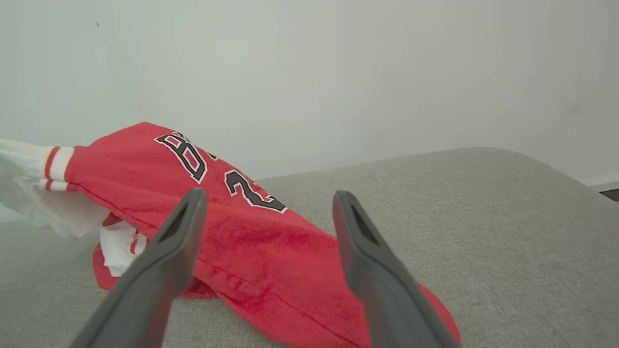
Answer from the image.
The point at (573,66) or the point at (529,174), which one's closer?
the point at (529,174)
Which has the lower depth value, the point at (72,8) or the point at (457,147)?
the point at (72,8)
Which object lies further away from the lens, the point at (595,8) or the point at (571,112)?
the point at (571,112)
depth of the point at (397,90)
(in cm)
about 56.5 cm
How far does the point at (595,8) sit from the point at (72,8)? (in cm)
about 84.8 cm
